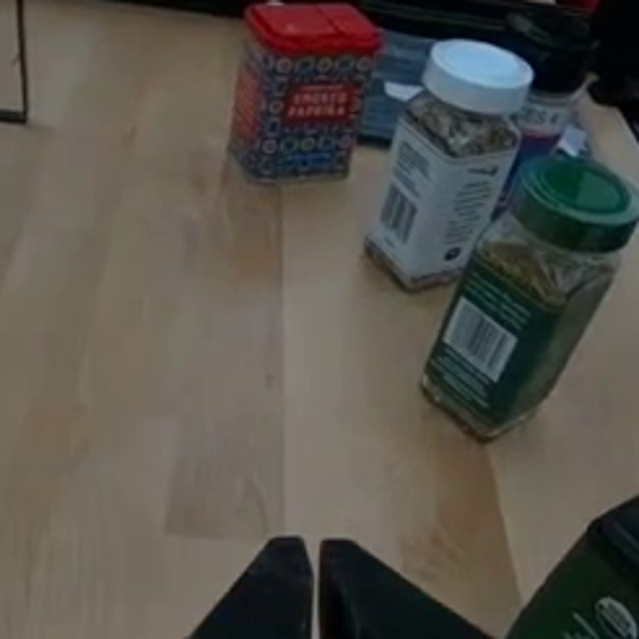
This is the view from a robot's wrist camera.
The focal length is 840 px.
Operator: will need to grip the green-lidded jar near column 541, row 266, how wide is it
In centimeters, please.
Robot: 5.0 cm.
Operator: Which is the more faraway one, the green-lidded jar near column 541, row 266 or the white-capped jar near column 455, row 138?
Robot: The white-capped jar.
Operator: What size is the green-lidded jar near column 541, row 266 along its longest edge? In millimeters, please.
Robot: 109 mm.
